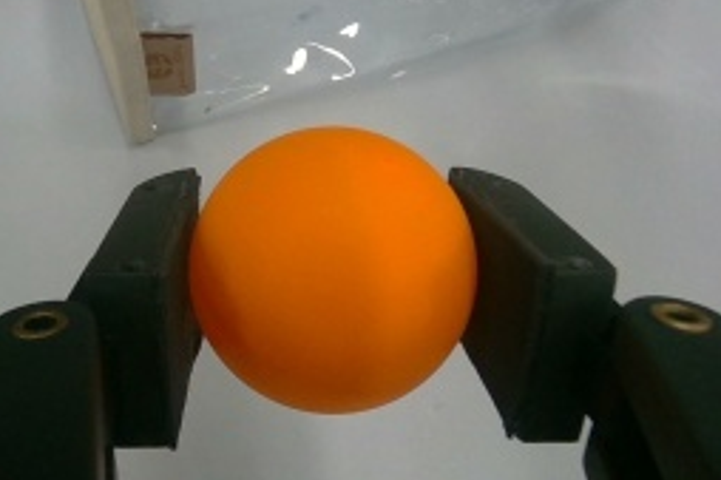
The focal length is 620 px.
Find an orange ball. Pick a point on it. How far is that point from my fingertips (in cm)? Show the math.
Where the fingertips would meet: at (328, 268), depth ≈ 11.2 cm
Orange ball: at (333, 262), depth ≈ 8.3 cm
Forward = object depth - fingertip depth = 8.3 - 11.2 = -2.9 cm
Right of the fingertips ≈ -0.2 cm
Down from the fingertips ≈ -0.2 cm
Straight-line distance = √(forward² + right² + down²) = √((-2.9)² + (-0.2)² + (-0.2)²) = 2.9 cm
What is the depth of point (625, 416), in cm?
7.0
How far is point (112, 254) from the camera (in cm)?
8.1
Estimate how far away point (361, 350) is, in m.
0.08
